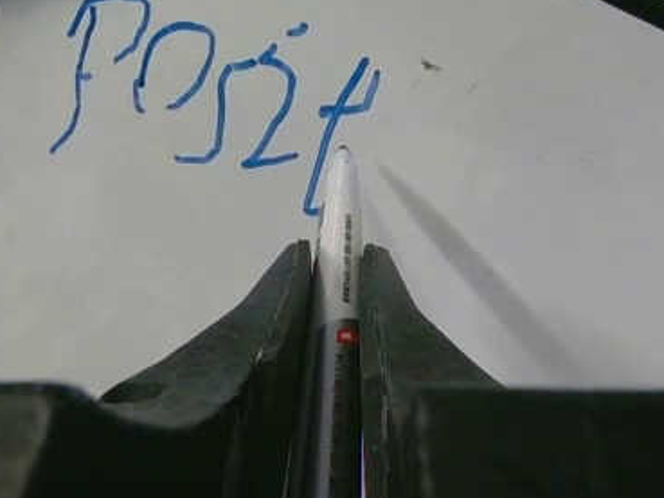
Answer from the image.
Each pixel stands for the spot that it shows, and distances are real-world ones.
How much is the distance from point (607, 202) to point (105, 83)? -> About 16.4 centimetres, straight-line.
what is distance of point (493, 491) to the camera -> About 3.2 centimetres from the camera.
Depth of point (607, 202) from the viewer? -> Somewhere near 18.5 centimetres.
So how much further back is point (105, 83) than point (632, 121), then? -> That's about 6.1 centimetres.
